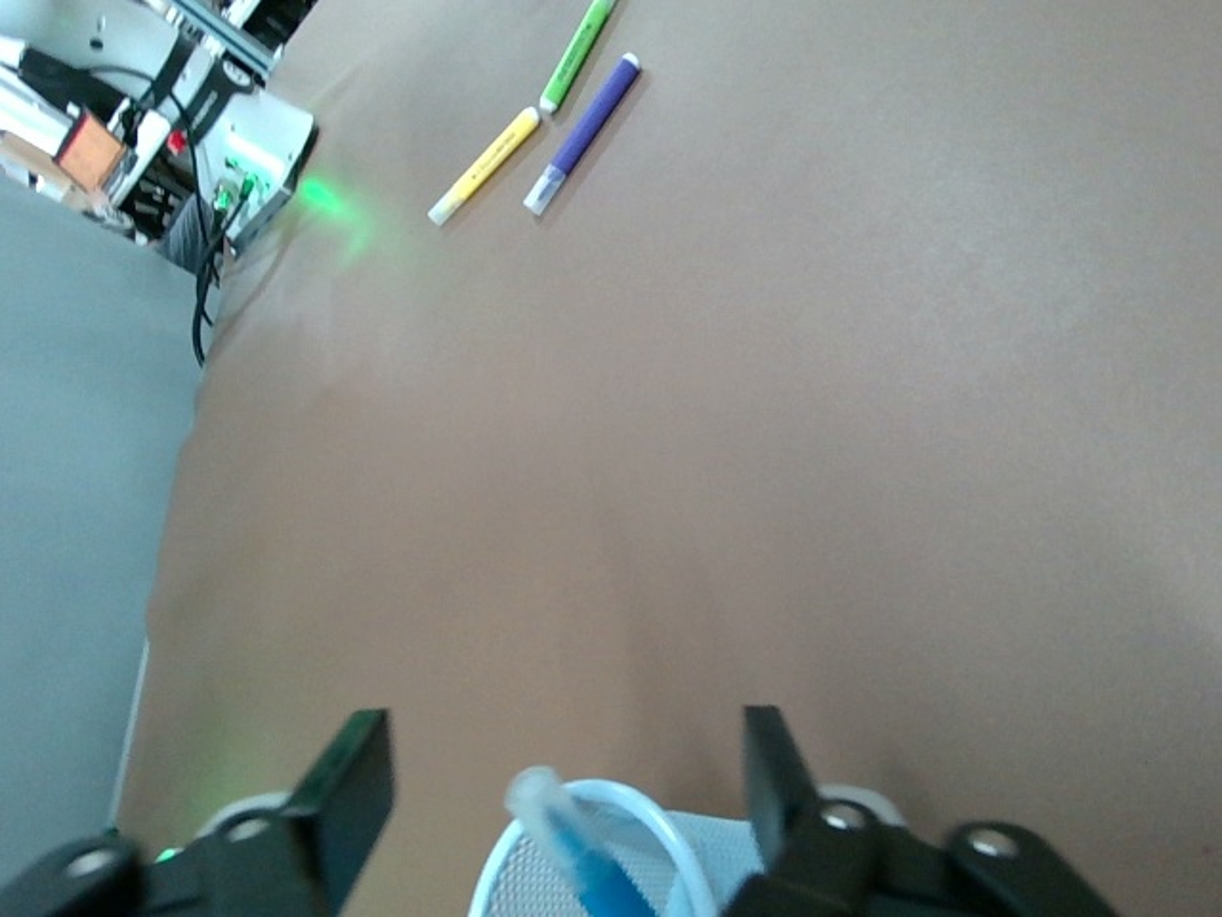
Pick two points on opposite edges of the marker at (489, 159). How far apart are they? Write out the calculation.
True size: about 13.2 cm
Opposite edges: (432, 220), (536, 111)
Size in pixels = sqrt((536 - 432)^2 + (220 - 111)^2) = 151 px
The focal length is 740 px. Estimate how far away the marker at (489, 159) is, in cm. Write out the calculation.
Distance = focal length * true size / size in pixels = 740 * 13.2 / 151 = 64.7 cm
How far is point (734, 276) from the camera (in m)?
0.39
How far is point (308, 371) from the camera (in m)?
0.73
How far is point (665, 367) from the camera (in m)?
0.40
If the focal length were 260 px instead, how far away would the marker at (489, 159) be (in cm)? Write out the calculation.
Distance = focal length * true size / size in pixels = 260 * 13.2 / 151 = 22.7 cm
